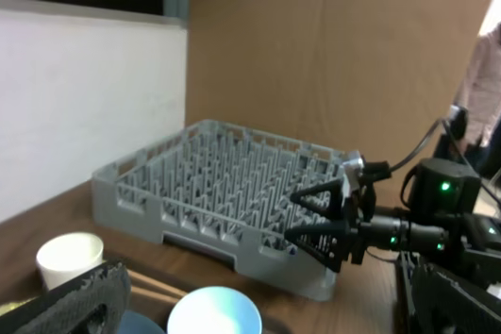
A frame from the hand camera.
Looking through the camera, the light blue bowl seen at column 214, row 314 is about 45.0 cm away.
Compared with the jaws, the light blue bowl seen at column 214, row 314 is off to the left.
To point straight at the light blue bowl seen at column 214, row 314, the robot's hand shifts in its camera picture down.
